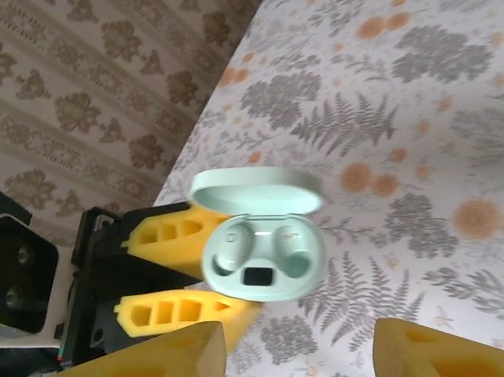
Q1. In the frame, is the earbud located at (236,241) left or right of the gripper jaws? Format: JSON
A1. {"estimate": "left"}

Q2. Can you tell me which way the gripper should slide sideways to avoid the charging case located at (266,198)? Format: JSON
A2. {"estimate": "right"}

